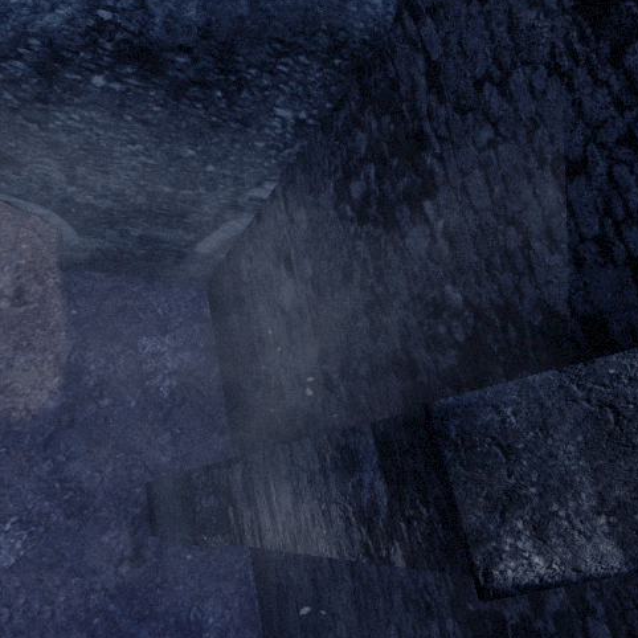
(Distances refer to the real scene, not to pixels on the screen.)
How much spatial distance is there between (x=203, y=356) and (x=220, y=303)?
2.63 feet

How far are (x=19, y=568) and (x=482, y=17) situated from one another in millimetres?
6205

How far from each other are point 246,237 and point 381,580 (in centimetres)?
394

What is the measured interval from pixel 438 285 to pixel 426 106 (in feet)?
4.08

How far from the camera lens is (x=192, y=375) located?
19.9ft

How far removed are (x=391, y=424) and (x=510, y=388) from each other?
57 centimetres

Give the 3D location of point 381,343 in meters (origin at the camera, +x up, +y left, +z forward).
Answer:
(-0.19, -0.51, 3.35)

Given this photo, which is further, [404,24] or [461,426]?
[404,24]

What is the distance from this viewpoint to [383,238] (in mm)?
3287

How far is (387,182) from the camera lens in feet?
10.6

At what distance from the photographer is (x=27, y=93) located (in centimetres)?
327

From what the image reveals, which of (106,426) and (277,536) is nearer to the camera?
(277,536)

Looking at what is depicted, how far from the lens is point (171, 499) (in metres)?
4.28

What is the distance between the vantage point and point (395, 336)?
3217mm

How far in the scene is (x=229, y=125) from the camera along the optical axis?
378cm

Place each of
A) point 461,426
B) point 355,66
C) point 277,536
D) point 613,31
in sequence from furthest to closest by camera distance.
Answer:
point 355,66 → point 277,536 → point 613,31 → point 461,426

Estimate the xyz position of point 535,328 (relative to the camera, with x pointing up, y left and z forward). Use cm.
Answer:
(-5, -121, 228)

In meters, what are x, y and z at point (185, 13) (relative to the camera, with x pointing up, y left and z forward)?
(2.06, 0.89, 2.90)

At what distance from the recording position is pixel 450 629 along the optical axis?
2.88 m

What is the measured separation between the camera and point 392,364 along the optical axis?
3.26 meters

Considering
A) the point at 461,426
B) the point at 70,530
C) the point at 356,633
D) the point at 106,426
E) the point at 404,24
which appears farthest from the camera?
the point at 106,426

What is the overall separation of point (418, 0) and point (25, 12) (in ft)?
8.42

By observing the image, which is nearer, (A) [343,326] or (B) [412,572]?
(B) [412,572]
